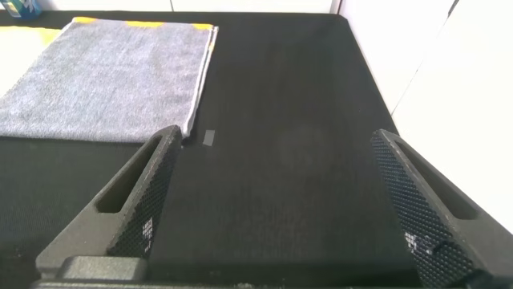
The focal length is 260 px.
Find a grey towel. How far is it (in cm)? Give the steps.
Position in the image: (109, 87)
Edge pixels: (24, 76), (202, 85)
Apparent size = √((202 − 24)² + (85 − 76)²) = 178 px
True size ≈ 32.6 cm
Distance = focal length × true size / apparent size = 260 × 32.6 / 178 = 47.6 cm
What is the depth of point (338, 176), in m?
0.35
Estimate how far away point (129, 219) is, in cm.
7.6
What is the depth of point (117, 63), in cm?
50.3
